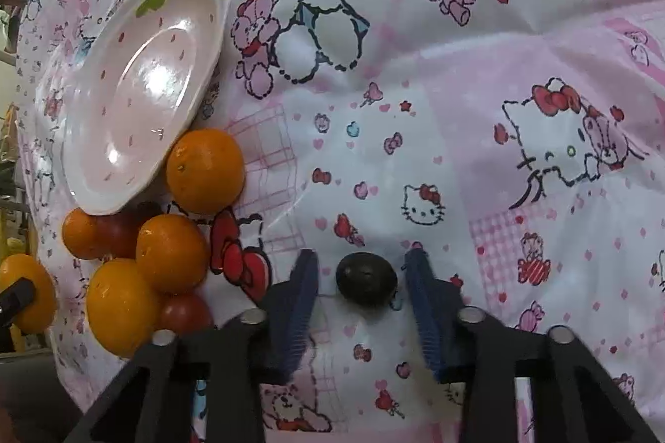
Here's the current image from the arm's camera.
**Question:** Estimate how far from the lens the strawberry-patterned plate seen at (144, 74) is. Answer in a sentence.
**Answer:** The strawberry-patterned plate seen at (144, 74) sits about 19 cm away.

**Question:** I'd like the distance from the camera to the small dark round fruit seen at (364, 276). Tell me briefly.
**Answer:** Depth: 11 cm.

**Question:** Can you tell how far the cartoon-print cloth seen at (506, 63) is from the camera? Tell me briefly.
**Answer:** Somewhere near 13 cm.

